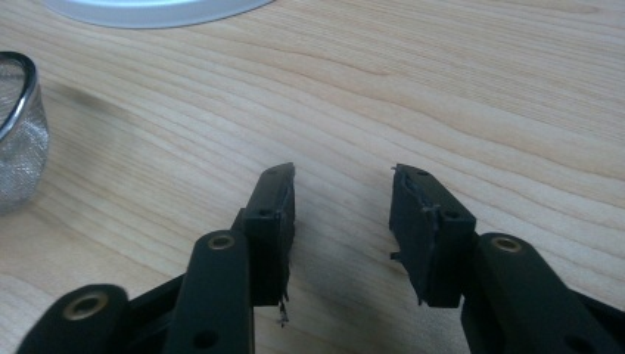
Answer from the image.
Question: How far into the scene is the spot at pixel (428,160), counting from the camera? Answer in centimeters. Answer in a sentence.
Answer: The spot at pixel (428,160) appears at a camera distance of 12.7cm.

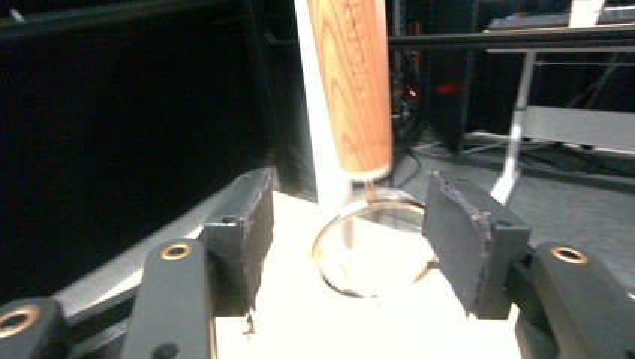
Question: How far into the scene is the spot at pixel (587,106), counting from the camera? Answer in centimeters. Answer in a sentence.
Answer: The spot at pixel (587,106) appears at a camera distance of 140.9cm.

